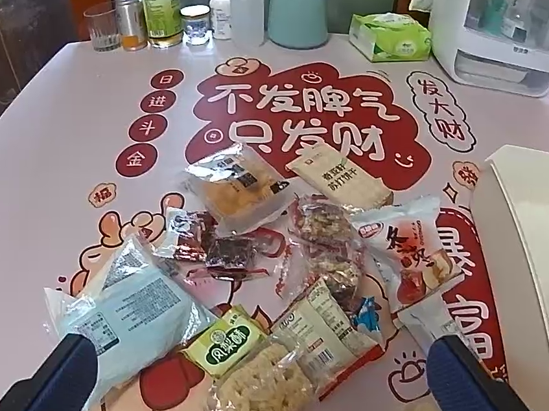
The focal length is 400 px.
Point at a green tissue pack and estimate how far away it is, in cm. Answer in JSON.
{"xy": [390, 37], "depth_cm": 62.1}
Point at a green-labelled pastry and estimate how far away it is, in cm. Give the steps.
Position in the image: (226, 343)
Endpoints: (200, 366), (255, 320)
Span in pixels = √((255 − 200)² + (366 − 320)²) = 72 px
Real span ≈ 6.1 cm
Depth = focal length × real span ÷ span in pixels = 400 × 6.1 ÷ 72 = 33.9 cm
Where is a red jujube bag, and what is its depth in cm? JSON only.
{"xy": [409, 254], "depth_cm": 33.4}
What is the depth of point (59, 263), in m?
0.397
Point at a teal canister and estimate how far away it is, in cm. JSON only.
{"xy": [297, 11], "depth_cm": 62.5}
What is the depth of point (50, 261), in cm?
39.8
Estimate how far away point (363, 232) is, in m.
0.349
